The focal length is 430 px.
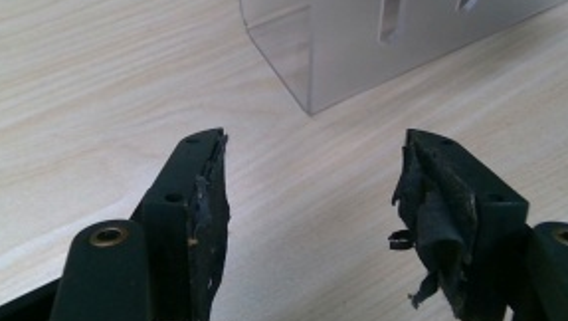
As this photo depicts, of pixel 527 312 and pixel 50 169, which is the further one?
pixel 50 169

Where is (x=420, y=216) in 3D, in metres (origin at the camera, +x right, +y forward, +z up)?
(0.029, 0.091, -0.012)

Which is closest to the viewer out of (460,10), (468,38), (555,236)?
(555,236)

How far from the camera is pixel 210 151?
0.307 feet

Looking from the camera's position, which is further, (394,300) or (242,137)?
(242,137)

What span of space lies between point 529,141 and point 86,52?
0.707 ft

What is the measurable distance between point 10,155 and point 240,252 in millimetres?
112

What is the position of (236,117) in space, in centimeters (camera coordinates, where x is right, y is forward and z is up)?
(-2.1, 19.4, 1.9)

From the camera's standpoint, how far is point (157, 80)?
20.7cm

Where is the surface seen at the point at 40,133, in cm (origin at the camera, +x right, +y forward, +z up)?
(-11.0, 19.2, 1.2)

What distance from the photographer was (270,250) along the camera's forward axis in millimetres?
161

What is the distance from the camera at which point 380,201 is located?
0.170 metres

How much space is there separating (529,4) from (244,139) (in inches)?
6.09

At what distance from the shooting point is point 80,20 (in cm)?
23.2

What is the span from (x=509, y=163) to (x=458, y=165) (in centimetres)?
10.7

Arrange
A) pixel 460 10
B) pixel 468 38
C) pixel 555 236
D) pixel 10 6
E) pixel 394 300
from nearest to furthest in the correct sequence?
pixel 555 236 → pixel 394 300 → pixel 460 10 → pixel 468 38 → pixel 10 6

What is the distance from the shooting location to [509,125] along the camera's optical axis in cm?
18.8

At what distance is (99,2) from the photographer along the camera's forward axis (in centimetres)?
24.0

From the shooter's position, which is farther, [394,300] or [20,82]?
[20,82]

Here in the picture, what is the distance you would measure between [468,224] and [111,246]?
0.062m

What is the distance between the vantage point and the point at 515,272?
7.8 cm

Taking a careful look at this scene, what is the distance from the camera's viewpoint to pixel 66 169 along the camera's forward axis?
7.15 inches

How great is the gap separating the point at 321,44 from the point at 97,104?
0.113 metres
